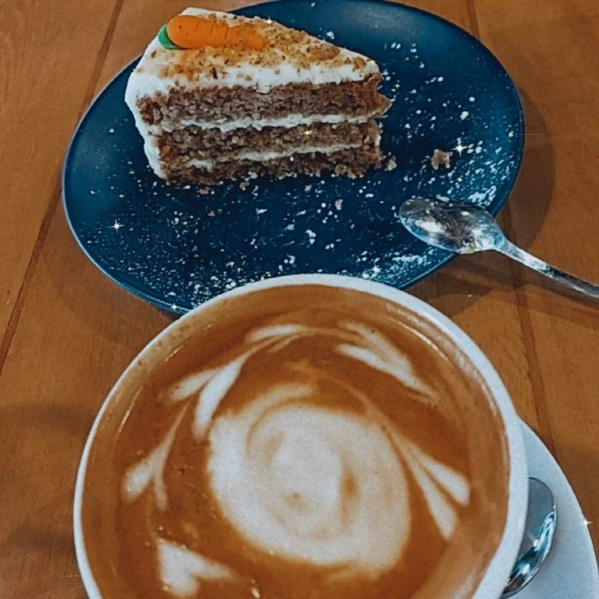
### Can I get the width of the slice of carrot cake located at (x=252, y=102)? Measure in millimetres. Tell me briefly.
Somewhere near 72mm.

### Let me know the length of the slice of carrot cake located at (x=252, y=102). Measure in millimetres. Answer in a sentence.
I make the slice of carrot cake located at (x=252, y=102) about 113mm.

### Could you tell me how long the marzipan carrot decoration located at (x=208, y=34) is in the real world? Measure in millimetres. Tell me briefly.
46mm or so.

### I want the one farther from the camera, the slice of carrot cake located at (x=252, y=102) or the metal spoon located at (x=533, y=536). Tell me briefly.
the slice of carrot cake

